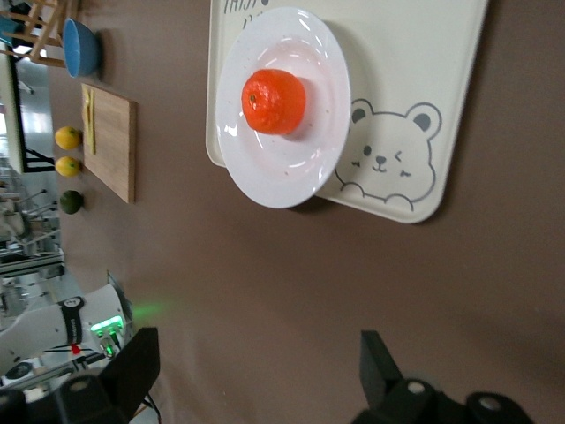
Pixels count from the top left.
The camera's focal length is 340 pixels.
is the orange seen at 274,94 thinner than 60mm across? No.
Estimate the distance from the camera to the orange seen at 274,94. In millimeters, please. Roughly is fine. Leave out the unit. 364
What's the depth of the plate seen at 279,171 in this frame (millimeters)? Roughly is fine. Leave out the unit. 447
